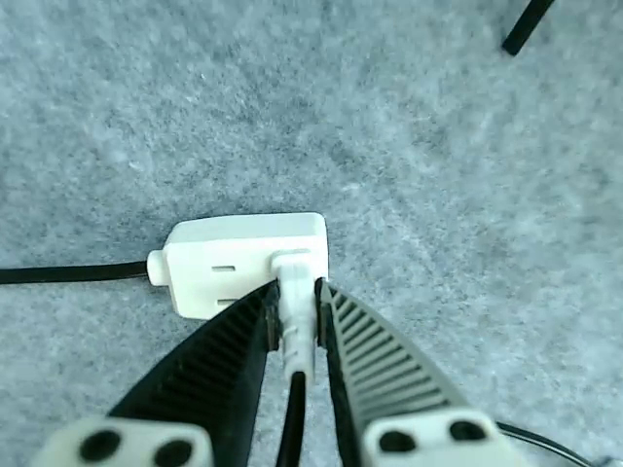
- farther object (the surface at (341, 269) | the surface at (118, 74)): The surface at (341, 269)
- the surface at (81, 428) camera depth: 7.2 centimeters
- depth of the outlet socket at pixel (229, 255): 13.5 centimeters
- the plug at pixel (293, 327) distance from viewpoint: 12.0 centimeters
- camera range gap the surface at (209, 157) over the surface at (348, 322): 2.9 centimeters
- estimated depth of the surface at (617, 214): 15.4 centimeters
